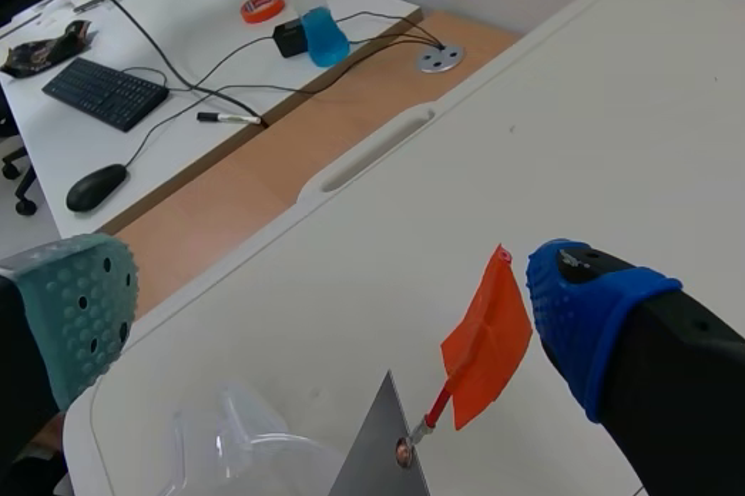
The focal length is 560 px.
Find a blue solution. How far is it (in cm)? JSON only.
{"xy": [326, 42], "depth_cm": 90.1}
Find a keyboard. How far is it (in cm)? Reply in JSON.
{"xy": [111, 96], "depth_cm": 105.4}
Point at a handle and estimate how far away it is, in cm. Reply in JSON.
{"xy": [412, 120], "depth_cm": 42.5}
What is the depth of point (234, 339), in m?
0.332
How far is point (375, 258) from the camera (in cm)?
34.2
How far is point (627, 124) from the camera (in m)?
0.351
